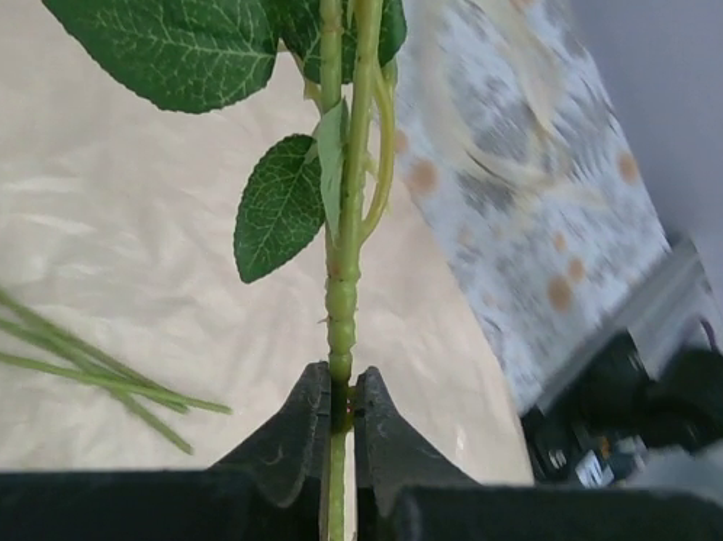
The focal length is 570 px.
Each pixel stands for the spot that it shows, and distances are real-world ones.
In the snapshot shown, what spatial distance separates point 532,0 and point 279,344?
1.598 feet

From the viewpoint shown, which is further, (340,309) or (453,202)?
(453,202)

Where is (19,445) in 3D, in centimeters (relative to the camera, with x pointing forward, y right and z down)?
(30.6, -19.2, 9.9)

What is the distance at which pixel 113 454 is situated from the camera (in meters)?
0.33

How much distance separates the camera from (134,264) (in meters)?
0.36

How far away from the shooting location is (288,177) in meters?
0.12

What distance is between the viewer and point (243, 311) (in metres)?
0.40

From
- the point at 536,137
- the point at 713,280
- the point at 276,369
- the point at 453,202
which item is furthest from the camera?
the point at 713,280

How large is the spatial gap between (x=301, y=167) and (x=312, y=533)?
0.282 feet

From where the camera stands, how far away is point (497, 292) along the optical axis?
54.3 centimetres

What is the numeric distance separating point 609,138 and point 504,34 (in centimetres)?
19.0

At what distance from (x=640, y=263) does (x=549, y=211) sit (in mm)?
172

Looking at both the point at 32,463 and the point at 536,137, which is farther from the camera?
the point at 536,137

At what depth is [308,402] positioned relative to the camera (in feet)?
0.36

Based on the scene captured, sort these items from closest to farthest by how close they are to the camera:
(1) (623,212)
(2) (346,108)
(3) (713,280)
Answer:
(2) (346,108)
(1) (623,212)
(3) (713,280)

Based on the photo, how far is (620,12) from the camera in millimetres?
688

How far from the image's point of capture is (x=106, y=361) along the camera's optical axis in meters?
0.34

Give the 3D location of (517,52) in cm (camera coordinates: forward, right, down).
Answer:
(61.2, 16.4, -22.9)

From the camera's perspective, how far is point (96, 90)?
1.182 feet

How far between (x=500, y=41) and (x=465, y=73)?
0.07 metres

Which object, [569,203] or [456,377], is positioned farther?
[569,203]

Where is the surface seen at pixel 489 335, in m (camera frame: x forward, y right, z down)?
(0.531, 0.120, 0.062)
